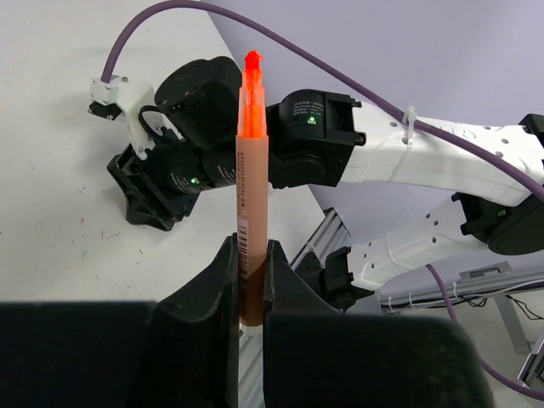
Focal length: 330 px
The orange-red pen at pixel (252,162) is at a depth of 108 millimetres.
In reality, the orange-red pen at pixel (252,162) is 10 millimetres wide.
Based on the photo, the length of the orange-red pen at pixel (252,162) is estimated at 96 millimetres.
